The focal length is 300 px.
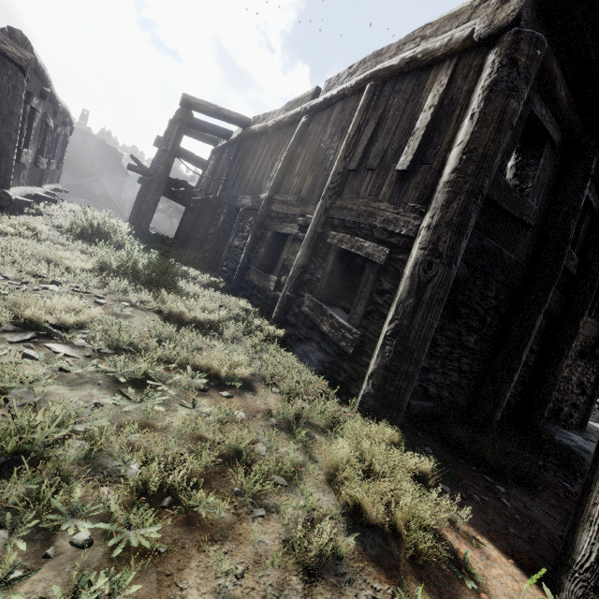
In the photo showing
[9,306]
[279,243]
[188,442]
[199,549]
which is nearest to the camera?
[199,549]

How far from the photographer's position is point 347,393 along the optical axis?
3803mm

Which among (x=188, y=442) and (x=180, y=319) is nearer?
(x=188, y=442)

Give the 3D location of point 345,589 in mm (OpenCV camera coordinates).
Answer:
(236, 1474, 1524)

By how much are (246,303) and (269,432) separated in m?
4.22

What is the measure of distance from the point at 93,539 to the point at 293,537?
3.22ft

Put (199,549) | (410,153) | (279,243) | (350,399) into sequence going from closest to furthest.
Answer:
(199,549)
(350,399)
(410,153)
(279,243)

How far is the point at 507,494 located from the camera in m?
3.11

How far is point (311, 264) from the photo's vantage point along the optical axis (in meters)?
5.29

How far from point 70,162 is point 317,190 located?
5686 cm

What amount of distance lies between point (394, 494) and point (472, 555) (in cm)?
62

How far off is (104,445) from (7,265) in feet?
11.6

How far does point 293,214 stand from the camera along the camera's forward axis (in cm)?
636

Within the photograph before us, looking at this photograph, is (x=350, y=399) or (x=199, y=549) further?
(x=350, y=399)

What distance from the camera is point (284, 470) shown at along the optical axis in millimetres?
2111

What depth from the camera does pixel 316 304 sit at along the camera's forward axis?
15.4 ft

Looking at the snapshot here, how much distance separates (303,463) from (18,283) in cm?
377

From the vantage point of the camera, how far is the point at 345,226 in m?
4.84

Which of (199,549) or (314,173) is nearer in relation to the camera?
(199,549)

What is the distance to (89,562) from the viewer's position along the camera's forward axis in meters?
1.23

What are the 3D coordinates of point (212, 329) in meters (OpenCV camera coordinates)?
(-1.30, 0.46, 4.50)

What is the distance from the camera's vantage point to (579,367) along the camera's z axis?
7832 millimetres

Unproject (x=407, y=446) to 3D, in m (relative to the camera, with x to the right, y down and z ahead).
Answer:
(1.09, 1.49, 3.03)
